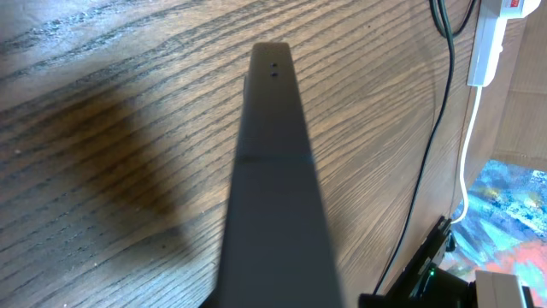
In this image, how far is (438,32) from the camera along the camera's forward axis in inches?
12.44

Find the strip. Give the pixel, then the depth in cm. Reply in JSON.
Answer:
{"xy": [496, 34], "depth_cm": 39.6}

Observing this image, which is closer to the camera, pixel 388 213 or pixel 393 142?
pixel 393 142

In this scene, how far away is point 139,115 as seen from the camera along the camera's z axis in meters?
0.12

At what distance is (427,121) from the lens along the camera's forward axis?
37.0 centimetres

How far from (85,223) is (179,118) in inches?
2.38

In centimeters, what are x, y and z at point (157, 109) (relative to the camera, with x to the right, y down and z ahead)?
(-5.3, -2.1, 12.5)

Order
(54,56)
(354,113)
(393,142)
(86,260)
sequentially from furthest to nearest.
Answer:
(393,142)
(354,113)
(86,260)
(54,56)

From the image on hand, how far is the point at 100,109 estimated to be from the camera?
0.11 m

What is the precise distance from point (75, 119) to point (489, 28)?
0.51 meters

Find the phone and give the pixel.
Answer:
(273,171)

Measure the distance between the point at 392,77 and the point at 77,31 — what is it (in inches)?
10.04

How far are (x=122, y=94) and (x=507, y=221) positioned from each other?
1180 mm

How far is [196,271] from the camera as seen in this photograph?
0.17 m

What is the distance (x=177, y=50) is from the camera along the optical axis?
4.87 inches

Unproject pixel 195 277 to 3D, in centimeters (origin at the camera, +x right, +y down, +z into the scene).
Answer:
(-4.7, 7.4, 16.6)

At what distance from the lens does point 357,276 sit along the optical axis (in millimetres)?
349

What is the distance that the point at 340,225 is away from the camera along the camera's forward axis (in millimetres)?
279

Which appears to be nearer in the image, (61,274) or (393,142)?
(61,274)
